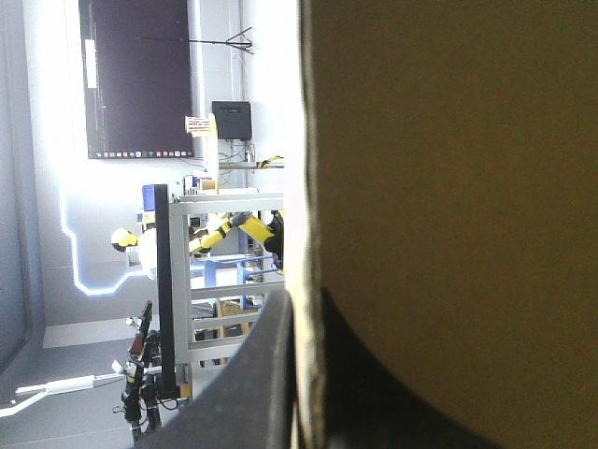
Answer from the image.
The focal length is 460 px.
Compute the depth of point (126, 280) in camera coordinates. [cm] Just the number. 662.7
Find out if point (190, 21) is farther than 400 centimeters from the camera Yes
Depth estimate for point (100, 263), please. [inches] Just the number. 255.7
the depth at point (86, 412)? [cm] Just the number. 436.6
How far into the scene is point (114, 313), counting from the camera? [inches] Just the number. 262.5
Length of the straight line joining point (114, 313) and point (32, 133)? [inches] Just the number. 106.2
